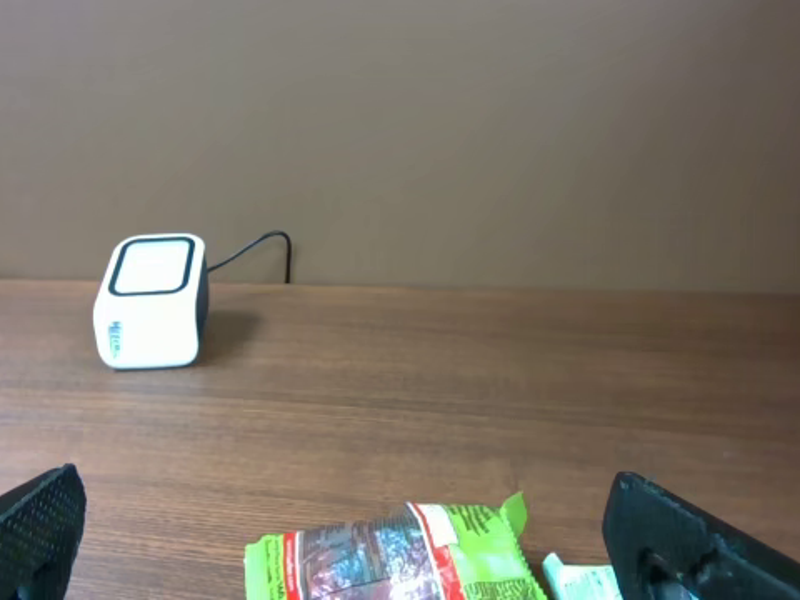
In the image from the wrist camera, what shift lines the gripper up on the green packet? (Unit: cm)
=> The end effector points straight at the green packet after shifting 4.1 centimetres right and 13.1 centimetres down.
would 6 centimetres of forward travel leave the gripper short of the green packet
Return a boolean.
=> True
